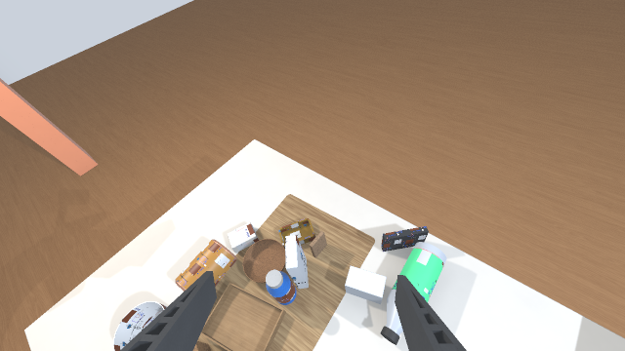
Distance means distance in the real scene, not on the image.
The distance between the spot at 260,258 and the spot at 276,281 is 143 millimetres.
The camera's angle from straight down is 40 deg.
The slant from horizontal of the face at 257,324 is 0 deg.
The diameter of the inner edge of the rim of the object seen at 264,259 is 95 millimetres.
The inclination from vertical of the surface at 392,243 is 1 deg.
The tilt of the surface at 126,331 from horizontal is 90 deg.
